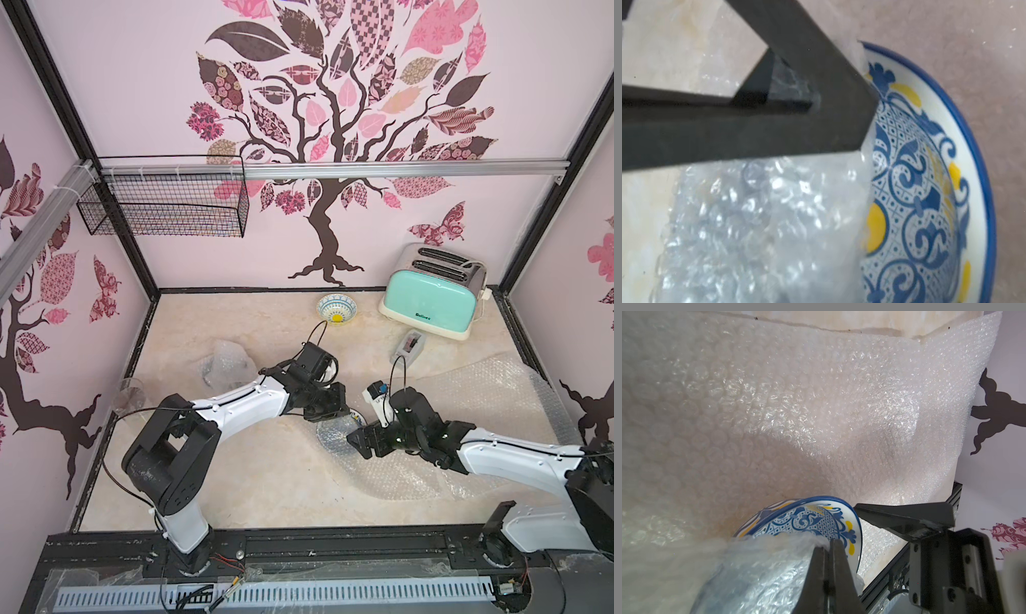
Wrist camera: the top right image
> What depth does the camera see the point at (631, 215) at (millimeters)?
272mm
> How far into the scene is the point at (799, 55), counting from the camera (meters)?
0.076m
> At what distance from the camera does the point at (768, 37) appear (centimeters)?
7.3cm
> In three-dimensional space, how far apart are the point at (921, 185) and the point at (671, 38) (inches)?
10.0in
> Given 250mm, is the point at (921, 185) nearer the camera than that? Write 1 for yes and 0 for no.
1
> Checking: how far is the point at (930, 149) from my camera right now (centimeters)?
10.3cm
